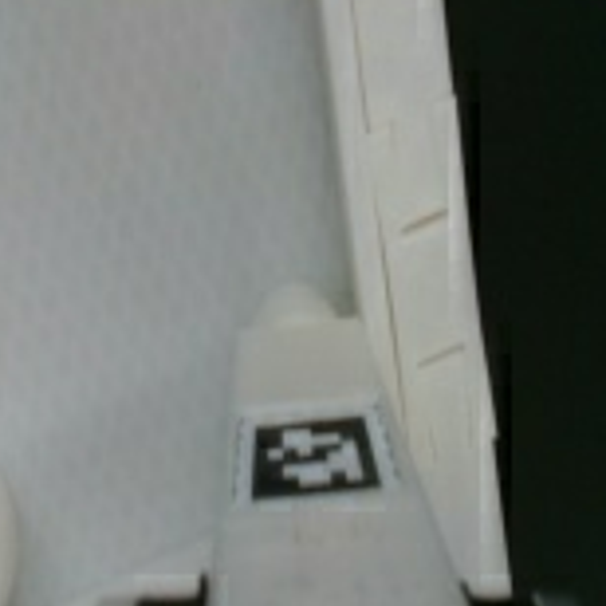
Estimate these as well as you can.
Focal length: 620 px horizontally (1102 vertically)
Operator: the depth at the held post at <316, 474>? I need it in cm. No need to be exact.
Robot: 9 centimetres
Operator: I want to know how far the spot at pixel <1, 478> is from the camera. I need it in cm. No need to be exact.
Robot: 18 centimetres
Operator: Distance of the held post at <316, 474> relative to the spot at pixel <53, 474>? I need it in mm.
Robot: 121 millimetres
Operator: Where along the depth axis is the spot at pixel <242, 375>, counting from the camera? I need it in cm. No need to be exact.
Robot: 11 centimetres
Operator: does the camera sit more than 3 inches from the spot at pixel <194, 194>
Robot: yes
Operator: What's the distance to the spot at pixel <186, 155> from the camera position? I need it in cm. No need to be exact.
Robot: 17 centimetres
